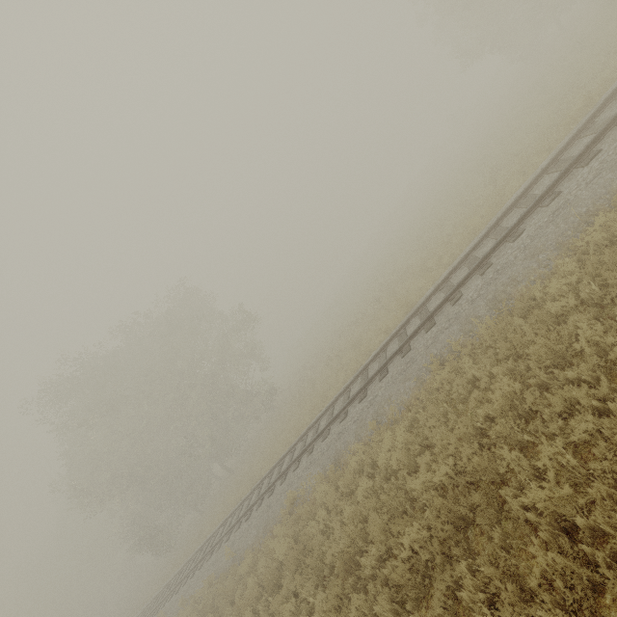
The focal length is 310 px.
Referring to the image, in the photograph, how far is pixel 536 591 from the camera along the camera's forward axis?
3820 millimetres

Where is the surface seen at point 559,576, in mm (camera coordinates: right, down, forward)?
(2951, 3155, 3625)

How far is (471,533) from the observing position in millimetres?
5258

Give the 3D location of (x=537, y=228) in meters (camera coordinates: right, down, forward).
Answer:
(6.30, -2.21, 8.48)

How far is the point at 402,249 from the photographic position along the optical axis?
86.3 feet

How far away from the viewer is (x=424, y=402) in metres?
8.58

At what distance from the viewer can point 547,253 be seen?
769 centimetres

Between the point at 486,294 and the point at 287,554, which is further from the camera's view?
the point at 287,554

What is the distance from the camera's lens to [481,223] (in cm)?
1256

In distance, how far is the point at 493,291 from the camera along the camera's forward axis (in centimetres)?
862

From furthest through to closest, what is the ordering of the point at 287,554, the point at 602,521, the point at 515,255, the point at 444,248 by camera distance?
the point at 444,248, the point at 287,554, the point at 515,255, the point at 602,521

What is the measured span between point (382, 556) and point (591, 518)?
432 cm

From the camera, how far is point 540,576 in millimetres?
3707

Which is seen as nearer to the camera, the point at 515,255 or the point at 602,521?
the point at 602,521

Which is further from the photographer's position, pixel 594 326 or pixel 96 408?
pixel 96 408

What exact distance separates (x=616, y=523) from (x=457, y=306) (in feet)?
22.0

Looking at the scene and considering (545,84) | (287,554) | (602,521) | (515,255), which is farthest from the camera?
(545,84)

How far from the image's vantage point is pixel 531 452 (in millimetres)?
5242

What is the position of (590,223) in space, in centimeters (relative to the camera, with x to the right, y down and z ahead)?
(653, -198, 714)

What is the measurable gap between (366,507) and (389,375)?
4443mm
